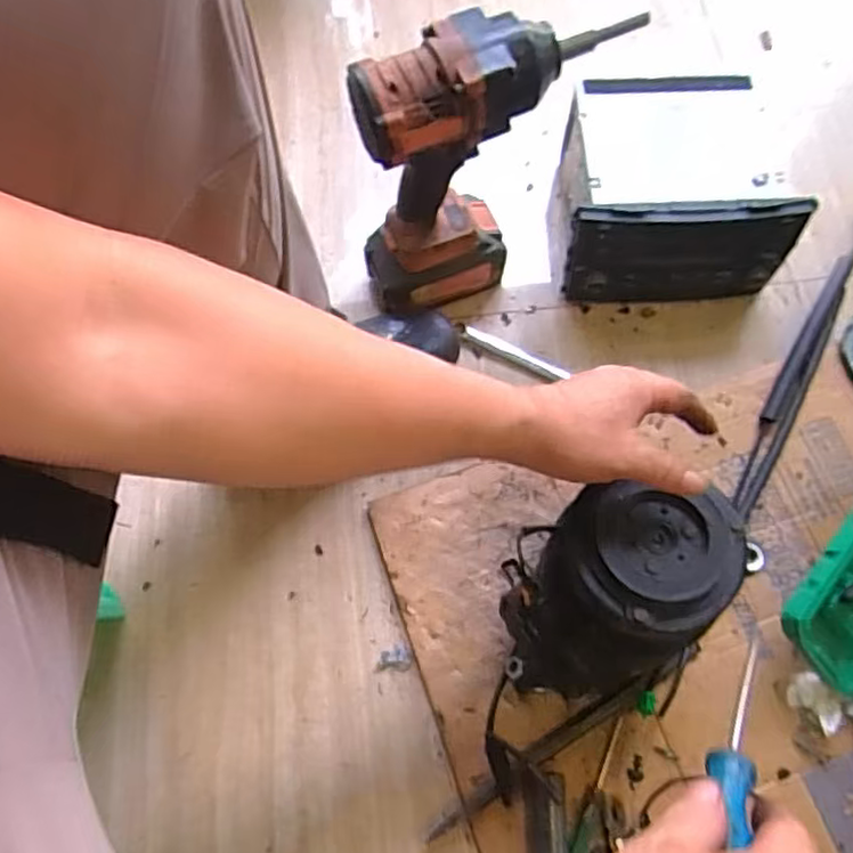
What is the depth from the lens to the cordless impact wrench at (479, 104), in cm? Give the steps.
Edges: (473, 7), (473, 295)
Real size across the line of sight ≈ 25.4 cm
Apparent size = 295 - 7 = 288 px
Focal length ≈ 740 px
Distance = focal length · real size / apparent size = 740 · 25.4 / 288 = 65.3 cm
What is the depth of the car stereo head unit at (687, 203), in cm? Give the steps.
Edges: (557, 199), (817, 199)
Real size across the line of sight ≈ 26.1 cm
Apparent size = 817 - 557 = 260 px
Distance = focal length · real size / apparent size = 740 · 26.1 / 260 = 74.3 cm
